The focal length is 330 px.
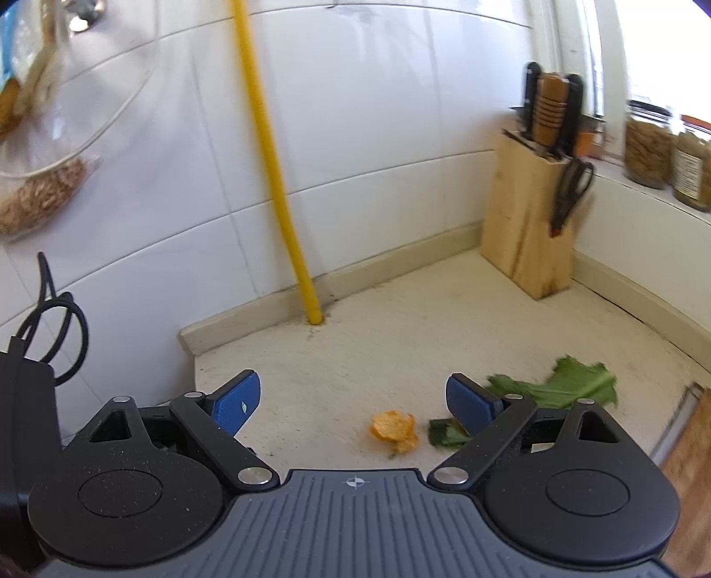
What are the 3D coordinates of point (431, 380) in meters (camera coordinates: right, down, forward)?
(0.082, 0.097, 0.341)

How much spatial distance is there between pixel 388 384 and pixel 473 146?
406 millimetres

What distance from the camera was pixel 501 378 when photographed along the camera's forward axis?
300mm

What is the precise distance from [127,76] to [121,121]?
0.181ft

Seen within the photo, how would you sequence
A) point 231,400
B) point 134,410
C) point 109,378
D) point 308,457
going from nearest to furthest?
point 134,410 → point 231,400 → point 308,457 → point 109,378

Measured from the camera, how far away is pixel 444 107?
0.44 meters

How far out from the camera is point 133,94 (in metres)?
0.26

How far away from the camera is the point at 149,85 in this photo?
272mm

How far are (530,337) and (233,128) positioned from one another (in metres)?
0.44

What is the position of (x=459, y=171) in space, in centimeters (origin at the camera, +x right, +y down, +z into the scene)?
(17.0, -19.4, 50.5)

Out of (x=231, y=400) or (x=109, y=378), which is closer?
(x=231, y=400)

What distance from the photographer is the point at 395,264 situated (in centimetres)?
51.4

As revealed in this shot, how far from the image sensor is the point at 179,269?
390 mm

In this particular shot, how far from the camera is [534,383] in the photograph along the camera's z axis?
30.7 centimetres

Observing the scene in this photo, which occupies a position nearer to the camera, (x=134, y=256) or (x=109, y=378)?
(x=134, y=256)

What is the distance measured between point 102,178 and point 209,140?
5.59 inches

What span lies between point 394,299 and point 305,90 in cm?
31.0

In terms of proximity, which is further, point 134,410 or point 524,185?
point 524,185

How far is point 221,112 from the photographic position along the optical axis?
0.33m

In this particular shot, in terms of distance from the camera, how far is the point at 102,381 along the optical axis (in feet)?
1.29

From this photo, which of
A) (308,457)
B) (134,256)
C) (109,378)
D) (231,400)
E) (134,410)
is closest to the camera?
(134,410)

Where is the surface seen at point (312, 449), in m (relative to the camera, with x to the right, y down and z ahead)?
(-0.041, 0.153, 0.290)

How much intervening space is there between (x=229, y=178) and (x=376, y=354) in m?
0.28
